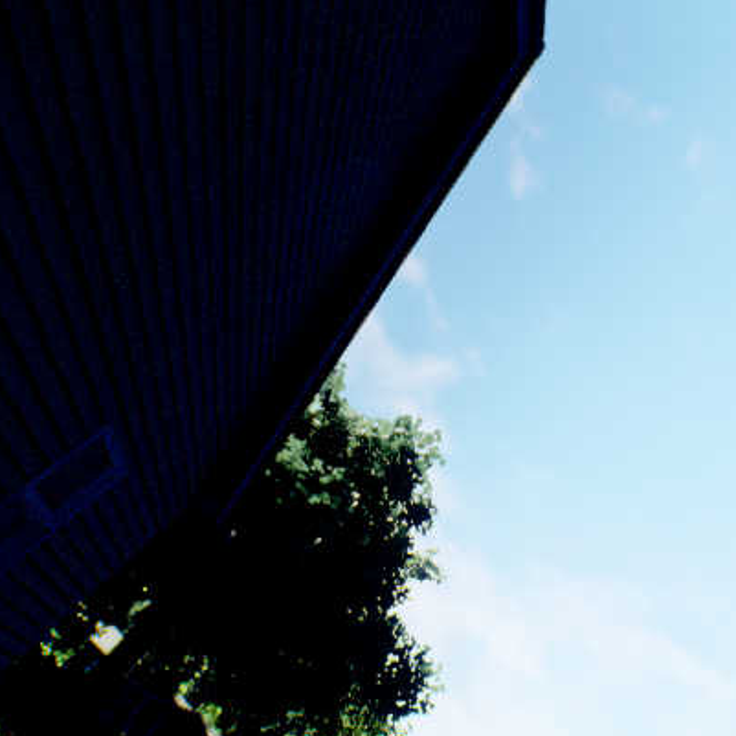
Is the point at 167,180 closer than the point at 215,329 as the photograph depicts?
Yes

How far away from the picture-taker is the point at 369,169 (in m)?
5.83

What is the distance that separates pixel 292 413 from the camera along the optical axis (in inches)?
297

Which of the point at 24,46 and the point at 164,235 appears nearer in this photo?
the point at 24,46

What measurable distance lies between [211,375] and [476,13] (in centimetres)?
438

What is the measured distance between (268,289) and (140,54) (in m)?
2.88

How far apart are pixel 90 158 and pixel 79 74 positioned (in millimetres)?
471

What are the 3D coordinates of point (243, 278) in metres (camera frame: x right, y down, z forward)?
(-1.10, -0.81, 5.26)

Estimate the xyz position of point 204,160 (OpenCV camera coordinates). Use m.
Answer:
(-1.07, -1.38, 3.90)

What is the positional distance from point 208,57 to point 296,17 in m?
0.72

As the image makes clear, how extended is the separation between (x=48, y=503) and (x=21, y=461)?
3413 mm

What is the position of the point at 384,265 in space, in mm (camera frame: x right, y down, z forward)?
(198, -1199, 6711)

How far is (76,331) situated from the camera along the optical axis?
4025mm

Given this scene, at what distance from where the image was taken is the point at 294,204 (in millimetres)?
5140

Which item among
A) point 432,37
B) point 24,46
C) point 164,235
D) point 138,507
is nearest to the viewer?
point 24,46

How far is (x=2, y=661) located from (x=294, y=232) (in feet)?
17.7

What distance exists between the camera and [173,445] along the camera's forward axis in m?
6.36

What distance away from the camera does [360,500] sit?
42.9 meters

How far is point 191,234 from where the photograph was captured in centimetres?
430

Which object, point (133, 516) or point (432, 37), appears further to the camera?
point (133, 516)

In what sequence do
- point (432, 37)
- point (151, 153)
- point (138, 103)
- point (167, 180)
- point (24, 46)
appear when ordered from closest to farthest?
point (24, 46)
point (138, 103)
point (151, 153)
point (167, 180)
point (432, 37)

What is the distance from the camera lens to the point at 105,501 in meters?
5.97

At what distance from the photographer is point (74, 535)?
19.4 ft
